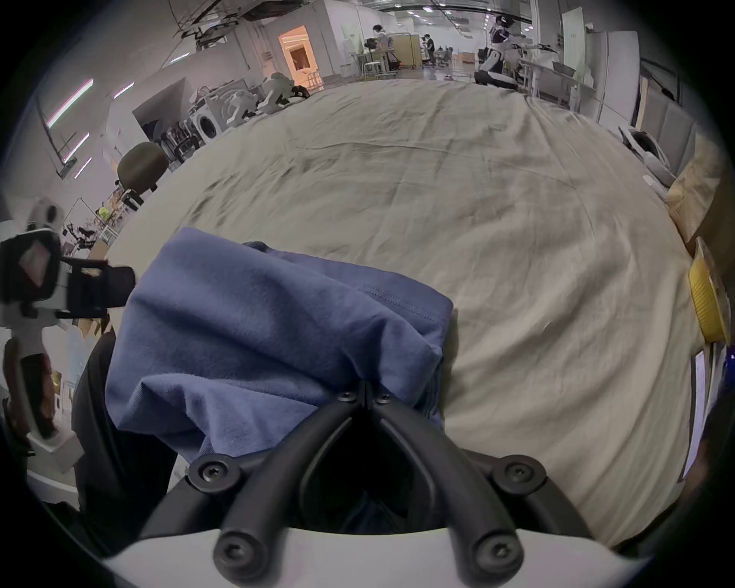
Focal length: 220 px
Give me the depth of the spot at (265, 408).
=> Somewhere near 9.0 cm.
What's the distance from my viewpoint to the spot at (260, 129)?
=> It's about 45.1 cm away.
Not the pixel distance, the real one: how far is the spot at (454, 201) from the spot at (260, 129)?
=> Looks like 61.5 cm.
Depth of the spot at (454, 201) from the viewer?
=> Close to 16.2 cm.
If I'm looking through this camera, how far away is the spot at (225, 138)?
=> Roughly 56.9 cm.
